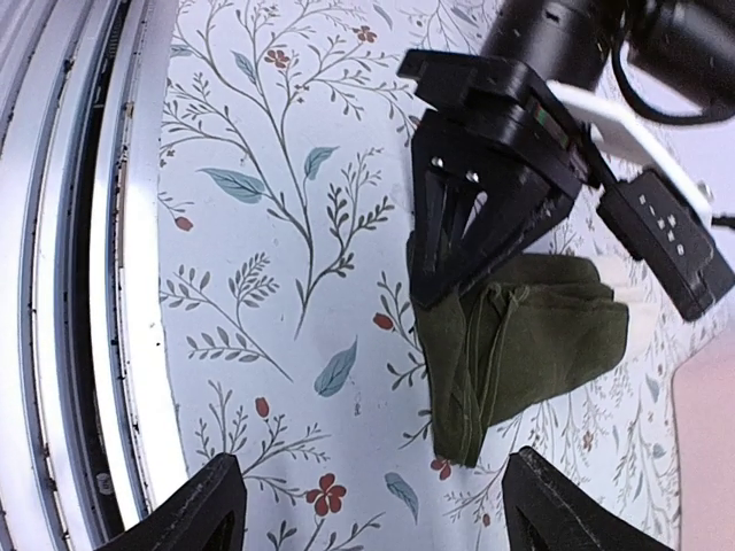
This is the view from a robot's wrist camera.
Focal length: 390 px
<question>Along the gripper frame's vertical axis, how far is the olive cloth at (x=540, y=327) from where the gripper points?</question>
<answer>Down: 2.9 centimetres.</answer>
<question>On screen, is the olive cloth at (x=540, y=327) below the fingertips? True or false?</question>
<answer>False.</answer>
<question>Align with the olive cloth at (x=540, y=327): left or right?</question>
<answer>Right.</answer>
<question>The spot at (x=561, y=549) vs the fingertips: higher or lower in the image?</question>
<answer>Lower.</answer>
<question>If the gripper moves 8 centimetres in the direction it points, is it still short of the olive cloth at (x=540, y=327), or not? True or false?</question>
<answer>True.</answer>
